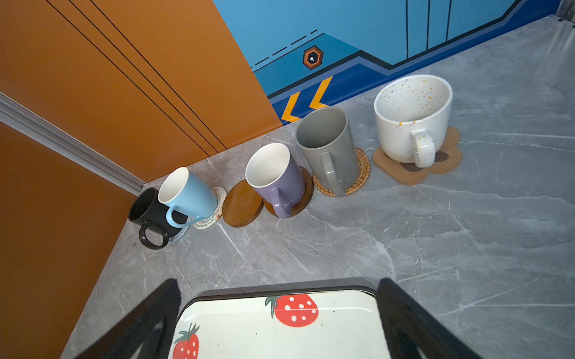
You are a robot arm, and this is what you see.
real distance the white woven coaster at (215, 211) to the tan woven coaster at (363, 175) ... 33.5 centimeters
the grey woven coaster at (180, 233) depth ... 49.3 centimeters
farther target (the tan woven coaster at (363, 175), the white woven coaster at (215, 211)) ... the white woven coaster
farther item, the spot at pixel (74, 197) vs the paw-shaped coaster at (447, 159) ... the spot at pixel (74, 197)
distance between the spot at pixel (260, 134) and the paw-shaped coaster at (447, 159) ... 44.6 centimeters
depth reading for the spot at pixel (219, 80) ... 48.7 centimeters
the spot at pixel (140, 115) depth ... 56.2 centimeters
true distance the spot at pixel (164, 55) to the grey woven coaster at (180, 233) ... 38.5 centimeters
